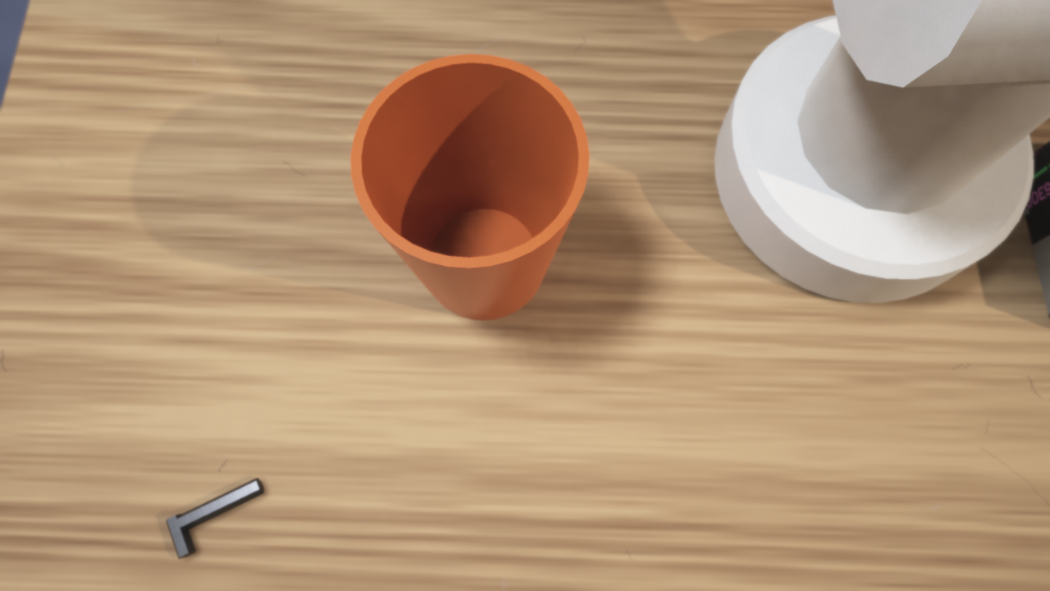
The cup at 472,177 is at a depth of 11 inches.
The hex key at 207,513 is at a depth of 10 inches.
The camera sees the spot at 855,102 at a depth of 9 inches.
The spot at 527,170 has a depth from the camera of 10 inches.
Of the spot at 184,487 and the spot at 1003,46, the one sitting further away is the spot at 184,487.
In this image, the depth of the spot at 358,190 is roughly 8 inches.
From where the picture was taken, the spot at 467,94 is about 9 inches away.
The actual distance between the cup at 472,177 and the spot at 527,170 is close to 1 inch.
